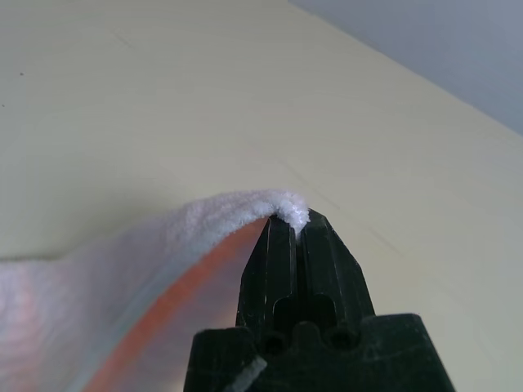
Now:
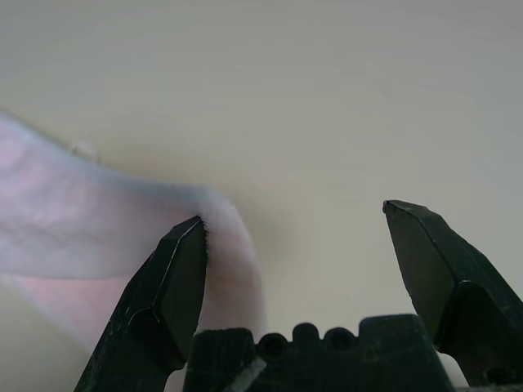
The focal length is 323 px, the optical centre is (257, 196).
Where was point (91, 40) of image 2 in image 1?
[75, 165]
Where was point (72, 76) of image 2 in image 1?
[50, 208]
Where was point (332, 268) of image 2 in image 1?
out of view
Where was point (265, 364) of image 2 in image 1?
on the gripper
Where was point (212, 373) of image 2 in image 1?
on the gripper
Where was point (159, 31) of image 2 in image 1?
[144, 156]
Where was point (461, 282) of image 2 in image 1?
on the gripper
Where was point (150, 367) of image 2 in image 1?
on the gripper
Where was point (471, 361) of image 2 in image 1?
on the gripper
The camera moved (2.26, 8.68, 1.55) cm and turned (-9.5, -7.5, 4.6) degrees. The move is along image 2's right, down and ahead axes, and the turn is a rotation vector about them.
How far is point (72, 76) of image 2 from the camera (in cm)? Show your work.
In image 1: (50, 208)
Lens distortion: small
With the camera's turn undone = (50, 208) rotated by (9.5, 7.5, -4.6) degrees = (104, 169)
Disparity in y = 169 - 76 = 93 px
Pixels from centre = 169 - 196 = -27 px
Depth = (focal length * move down - pixels from centre * move ahead) / disparity = (323 * 8.68 - (-27) * 1.55) / 93 = (2803.64 - (-41.85)) / 93 = 2845.49 / 93 = 30.6 cm
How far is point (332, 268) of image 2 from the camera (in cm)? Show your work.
In image 1: out of view, so can't triangulate
Estimated depth: about 26.1 cm
